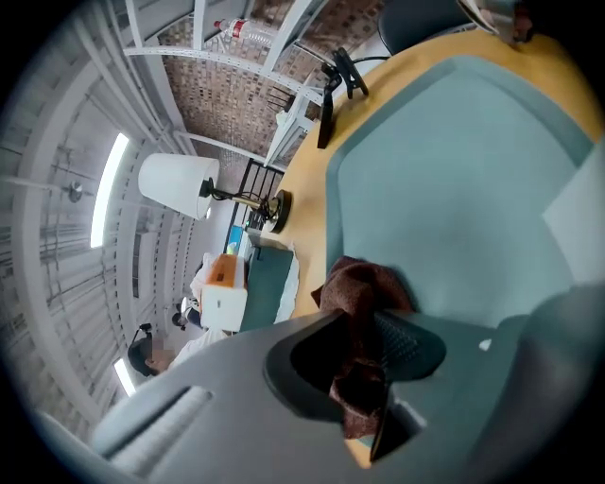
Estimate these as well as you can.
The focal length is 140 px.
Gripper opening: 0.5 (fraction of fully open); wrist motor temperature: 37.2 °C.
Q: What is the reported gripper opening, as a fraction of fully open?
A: 0.5
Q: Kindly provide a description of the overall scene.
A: A grey gripper appears at the bottom of a tilted fisheye view, with a crumpled brown cloth between its fingers and a grey-green tray on a yellowish table beyond it. A lamp, a black clamp and an orange and white box are also visible. The background includes brickwork, white metal framing, bright ceiling lights and people.
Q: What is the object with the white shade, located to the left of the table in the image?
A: A table lamp.
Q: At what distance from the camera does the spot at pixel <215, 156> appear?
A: ~266 cm
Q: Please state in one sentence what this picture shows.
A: The picture shows a wide-angle view from a gripper holding a brown cloth over a grey-green tray on a table in a large indoor workspace.
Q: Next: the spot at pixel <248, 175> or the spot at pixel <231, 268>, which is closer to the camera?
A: the spot at pixel <231, 268>
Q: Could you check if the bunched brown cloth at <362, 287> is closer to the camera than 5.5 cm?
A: no
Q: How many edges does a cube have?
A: Twelve edges.
